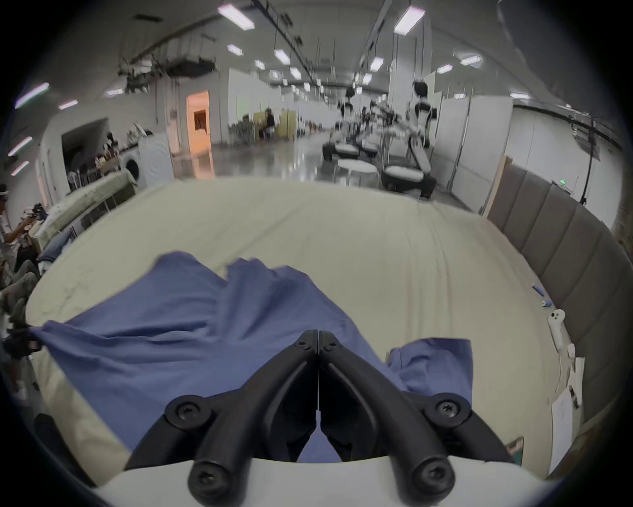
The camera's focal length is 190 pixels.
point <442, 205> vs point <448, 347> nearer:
Point <448, 347>.
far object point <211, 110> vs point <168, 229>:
Point <211, 110>.
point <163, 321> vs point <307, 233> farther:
Point <307, 233>.
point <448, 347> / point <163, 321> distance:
0.439 meters.
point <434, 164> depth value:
3.037 meters.
